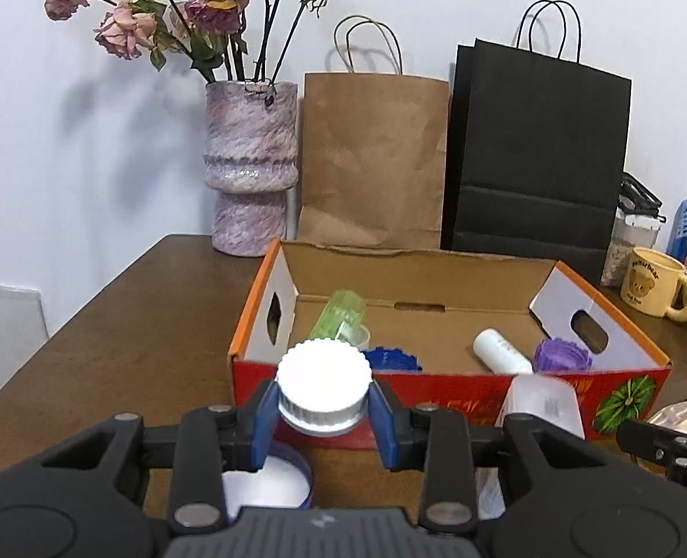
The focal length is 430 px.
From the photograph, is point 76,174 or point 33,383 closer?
point 33,383

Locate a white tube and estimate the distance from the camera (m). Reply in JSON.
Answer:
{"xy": [499, 352], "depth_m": 0.354}

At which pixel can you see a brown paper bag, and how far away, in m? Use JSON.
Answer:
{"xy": [375, 159], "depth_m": 0.576}

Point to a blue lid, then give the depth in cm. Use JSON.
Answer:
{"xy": [392, 358], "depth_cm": 34.1}

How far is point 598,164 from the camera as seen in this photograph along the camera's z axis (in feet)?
1.697

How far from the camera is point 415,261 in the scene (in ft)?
1.510

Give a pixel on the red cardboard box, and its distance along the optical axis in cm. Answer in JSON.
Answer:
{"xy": [465, 390], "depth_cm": 25.0}

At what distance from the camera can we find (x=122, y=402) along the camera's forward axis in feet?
0.951

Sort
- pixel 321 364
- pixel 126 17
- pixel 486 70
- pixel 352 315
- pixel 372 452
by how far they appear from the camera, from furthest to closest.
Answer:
pixel 486 70, pixel 126 17, pixel 352 315, pixel 372 452, pixel 321 364

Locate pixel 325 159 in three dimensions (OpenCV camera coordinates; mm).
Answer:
(-24, -168, 593)

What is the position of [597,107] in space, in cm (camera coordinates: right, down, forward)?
(35.5, -23.8, 49.0)

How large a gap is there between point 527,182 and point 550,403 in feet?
1.347

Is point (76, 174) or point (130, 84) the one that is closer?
point (130, 84)

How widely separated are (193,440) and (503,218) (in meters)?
0.547

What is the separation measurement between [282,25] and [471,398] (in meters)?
0.574

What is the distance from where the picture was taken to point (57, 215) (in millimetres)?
684

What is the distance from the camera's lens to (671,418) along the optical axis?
0.171 metres

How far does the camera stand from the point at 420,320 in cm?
45.4

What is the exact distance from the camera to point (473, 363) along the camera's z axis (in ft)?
1.265

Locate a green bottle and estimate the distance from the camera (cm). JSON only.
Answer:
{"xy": [340, 312], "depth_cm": 33.2}

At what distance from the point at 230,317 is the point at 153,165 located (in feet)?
1.226

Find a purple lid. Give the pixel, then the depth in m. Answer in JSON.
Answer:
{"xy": [563, 355], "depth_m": 0.345}

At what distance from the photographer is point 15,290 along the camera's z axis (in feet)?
2.422
